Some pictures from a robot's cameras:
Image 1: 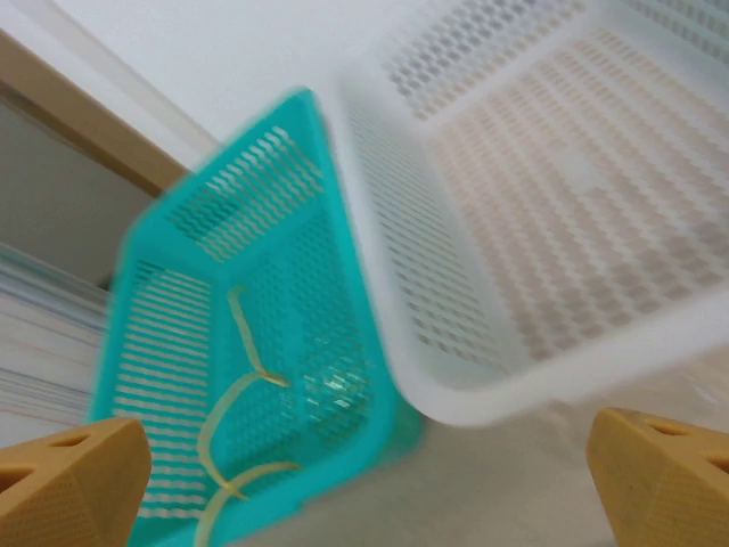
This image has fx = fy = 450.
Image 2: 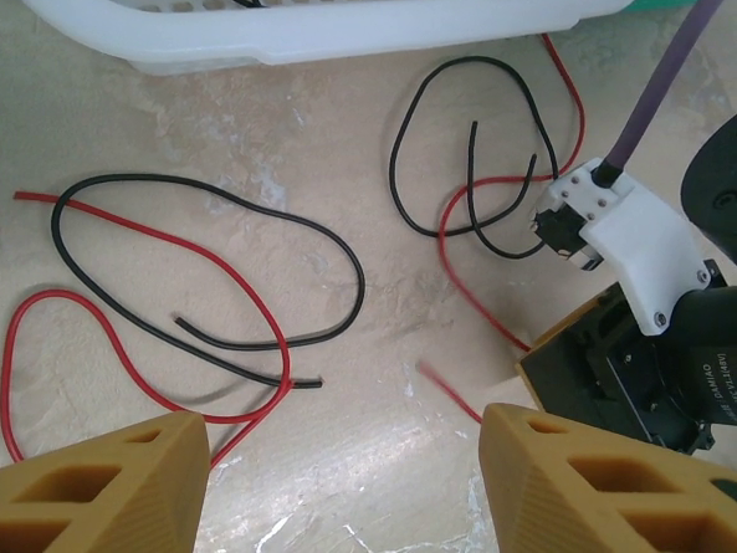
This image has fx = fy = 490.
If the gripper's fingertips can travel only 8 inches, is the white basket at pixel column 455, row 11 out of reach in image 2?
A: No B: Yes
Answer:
A: No
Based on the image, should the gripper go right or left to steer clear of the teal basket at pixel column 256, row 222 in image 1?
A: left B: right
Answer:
B: right
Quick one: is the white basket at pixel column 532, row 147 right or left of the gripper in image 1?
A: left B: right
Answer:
B: right
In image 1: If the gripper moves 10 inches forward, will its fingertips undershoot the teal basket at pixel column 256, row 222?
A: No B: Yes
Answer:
B: Yes
